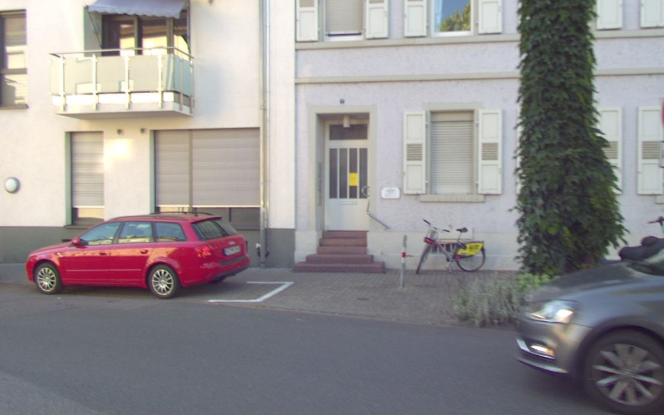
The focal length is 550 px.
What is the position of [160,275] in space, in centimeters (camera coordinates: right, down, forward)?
(-299, 115, 993)

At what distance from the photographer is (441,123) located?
41.3 feet

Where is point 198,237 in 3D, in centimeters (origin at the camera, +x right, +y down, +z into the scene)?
(-238, 52, 1015)

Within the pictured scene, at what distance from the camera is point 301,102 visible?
13.2 m

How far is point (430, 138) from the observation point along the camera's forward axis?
12.5m

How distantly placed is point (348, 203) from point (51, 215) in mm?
7675

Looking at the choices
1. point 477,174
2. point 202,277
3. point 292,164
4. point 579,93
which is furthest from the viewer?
point 292,164

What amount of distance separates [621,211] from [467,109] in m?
5.82

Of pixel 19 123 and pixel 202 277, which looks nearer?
pixel 202 277

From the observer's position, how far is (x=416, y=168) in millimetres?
12505

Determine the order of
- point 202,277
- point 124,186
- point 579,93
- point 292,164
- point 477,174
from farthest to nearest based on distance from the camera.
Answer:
1. point 124,186
2. point 292,164
3. point 477,174
4. point 202,277
5. point 579,93

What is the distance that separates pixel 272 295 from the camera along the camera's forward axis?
10.6 meters

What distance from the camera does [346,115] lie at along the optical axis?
12.9 meters

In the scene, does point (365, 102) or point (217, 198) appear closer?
point (365, 102)

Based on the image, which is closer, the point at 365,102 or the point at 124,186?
the point at 365,102

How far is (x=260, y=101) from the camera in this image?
1335 centimetres

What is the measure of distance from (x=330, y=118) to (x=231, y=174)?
2.82 m

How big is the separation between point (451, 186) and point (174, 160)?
6.85 meters

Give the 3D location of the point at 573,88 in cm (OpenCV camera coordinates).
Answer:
(316, -150, 701)

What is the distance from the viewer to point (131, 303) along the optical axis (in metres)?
10.5

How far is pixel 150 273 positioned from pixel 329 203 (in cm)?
498

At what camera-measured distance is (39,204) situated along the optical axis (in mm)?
14827

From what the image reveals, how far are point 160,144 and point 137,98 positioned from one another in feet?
5.43
